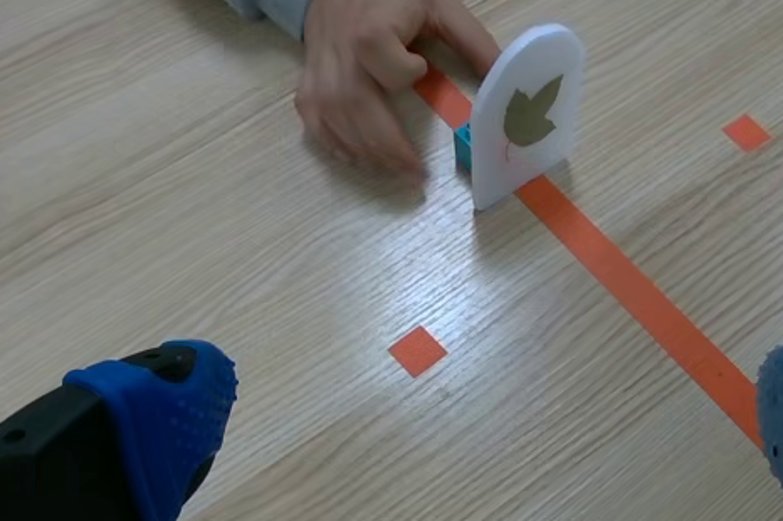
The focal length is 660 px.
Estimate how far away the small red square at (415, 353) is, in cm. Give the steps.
Real size ≈ 2.1 cm
Endpoints: (402, 367), (433, 336)
Size in pixels = √((433 − 402)² + (367 − 336)²) = 44 px
Depth = focal length × real size ÷ size in pixels = 660 × 2.1 ÷ 44 = 31.5 cm
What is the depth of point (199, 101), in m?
0.379
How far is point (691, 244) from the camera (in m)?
0.327
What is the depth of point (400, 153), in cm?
34.0
